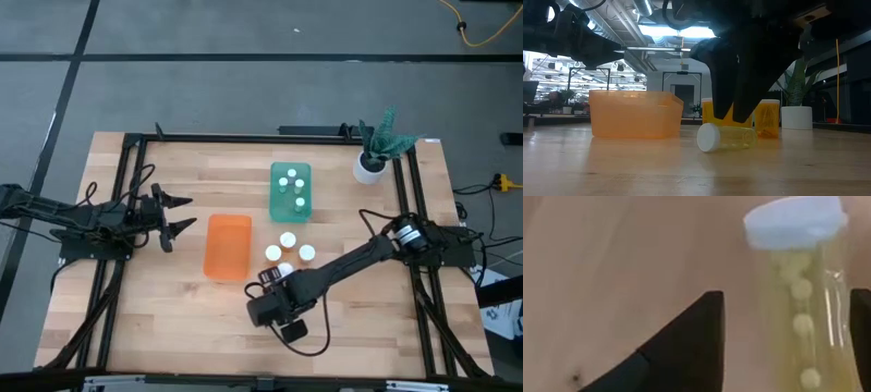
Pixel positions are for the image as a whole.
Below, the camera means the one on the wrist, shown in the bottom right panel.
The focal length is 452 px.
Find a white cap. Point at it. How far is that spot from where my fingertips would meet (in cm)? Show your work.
Where the fingertips would meet: pixel (791, 314), depth: about 10.9 cm
White cap: pixel (793, 218), depth: about 13.1 cm
Ahead = object depth - fingertip depth = 13.1 - 10.9 = 2.2 cm
Right of the fingertips: about 0.3 cm
Down from the fingertips: about -2.4 cm
Straight-line distance = sqrt(ahead^2 + right^2 + down^2) = sqrt(2.2^2 + 0.3^2 + (-2.4)^2) = 3.3 cm
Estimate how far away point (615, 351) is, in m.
0.136
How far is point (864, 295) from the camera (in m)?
0.100
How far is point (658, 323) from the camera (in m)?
0.136
